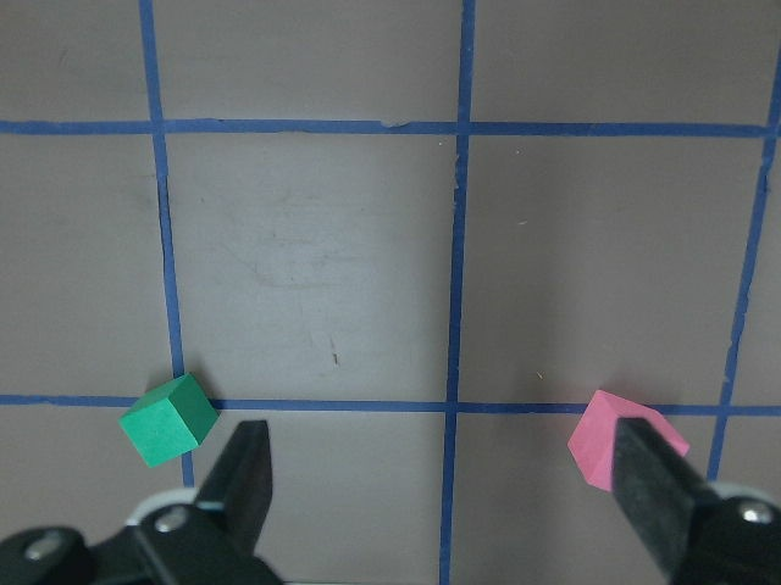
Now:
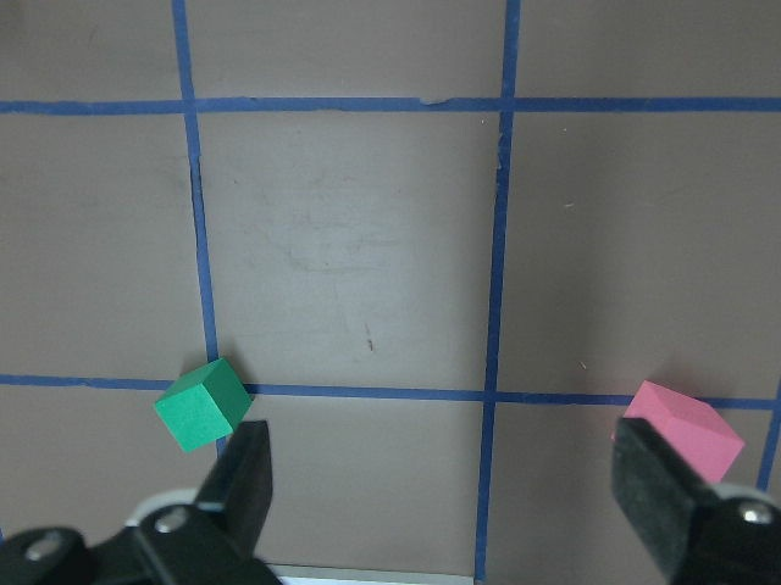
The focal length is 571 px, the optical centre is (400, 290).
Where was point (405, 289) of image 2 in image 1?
[369, 304]
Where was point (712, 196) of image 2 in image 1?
[654, 215]
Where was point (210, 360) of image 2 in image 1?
[176, 375]
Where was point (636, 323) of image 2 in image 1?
[588, 334]
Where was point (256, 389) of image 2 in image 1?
[222, 404]
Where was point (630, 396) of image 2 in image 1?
[584, 405]
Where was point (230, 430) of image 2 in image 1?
[195, 445]
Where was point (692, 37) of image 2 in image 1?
[632, 68]
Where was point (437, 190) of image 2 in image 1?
[398, 209]
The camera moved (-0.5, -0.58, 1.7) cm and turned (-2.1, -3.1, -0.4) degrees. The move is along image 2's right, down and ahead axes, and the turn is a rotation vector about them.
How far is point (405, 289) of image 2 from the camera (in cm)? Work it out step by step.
In image 1: (369, 304)
Lens distortion: small
With the camera's turn undone = (369, 304) rotated by (2.1, 3.1, 0.4) degrees = (400, 283)
Shift in y = 283 − 289 = -6 px, too small to triangulate
Estimated depth ≈ 46.4 cm
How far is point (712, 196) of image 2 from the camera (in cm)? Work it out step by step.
In image 1: (654, 215)
Lens distortion: small
With the camera's turn undone = (654, 215) rotated by (2.1, 3.1, 0.4) degrees = (694, 193)
Shift in x = 694 − 712 = -18 px
Pixels from centre = 694 − 400 = 294 px
Depth = (focal length × move right − pixels from centre × move ahead) ÷ shift = (571 × (-0.5) − 294 × 1.7) ÷ (-18) = (-285.5 − 499.8) ÷ (-18) = -785.3 ÷ (-18) = 43.6 cm
